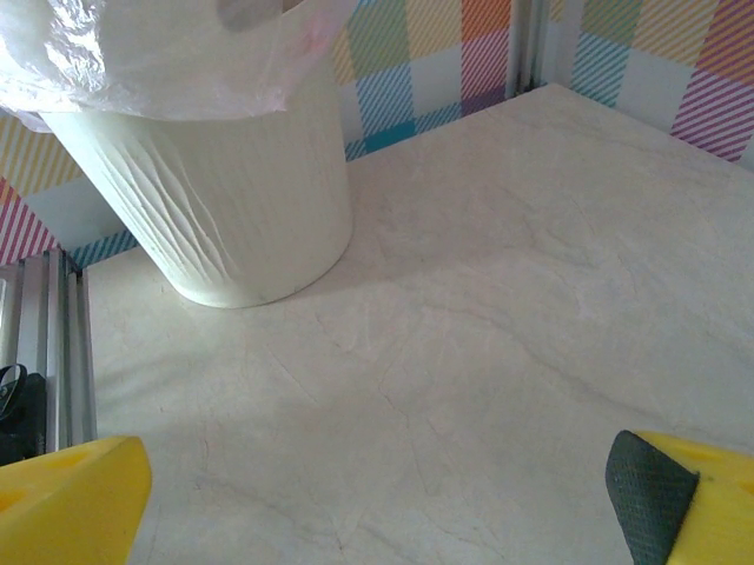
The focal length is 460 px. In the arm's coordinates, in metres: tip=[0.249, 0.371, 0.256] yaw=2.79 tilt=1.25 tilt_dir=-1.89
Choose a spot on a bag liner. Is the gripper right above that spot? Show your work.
Bag liner: pixel (152, 59)
Spot straight below the gripper: below the image
Error right in the image: about -0.123 m
Error up in the image: about 0.231 m
Image right, in the arm's axes = (cos(yaw), sin(yaw)) = (cos(2.79), sin(2.79)) = (-0.939, 0.344)
Image up, in the arm's axes = (-sin(yaw), cos(yaw)) = (-0.344, -0.939)
Move = error right * image right + error up * image up = -0.123 * (-0.939, 0.344) + 0.231 * (-0.344, -0.939) = (0.036, -0.259) m
New position = tip + move = (0.249, 0.371) + (0.036, -0.259) = (0.285, 0.112) m
Distance to move = sqrt(0.036^2 + (-0.259)^2) = 0.261 m
Lined up (within 0.02 m)? 0.261 >= 0.02, so no
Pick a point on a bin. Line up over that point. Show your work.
Bin: pixel (224, 200)
Spot straight below the gripper: below the image
Error right in the image: about -0.132 m
Error up in the image: about 0.266 m
Image right, in the arm's axes = (cos(yaw), sin(yaw)) = (cos(2.79), sin(2.79)) = (-0.939, 0.344)
Image up, in the arm's axes = (-sin(yaw), cos(yaw)) = (-0.344, -0.939)
Move = error right * image right + error up * image up = -0.132 * (-0.939, 0.344) + 0.266 * (-0.344, -0.939) = (0.032, -0.295) m
New position = tip + move = (0.249, 0.371) + (0.032, -0.295) = (0.281, 0.076) m
Distance to move = sqrt(0.032^2 + (-0.295)^2) = 0.297 m
Lined up already (within 0.02 m)? 0.297 >= 0.02, so no
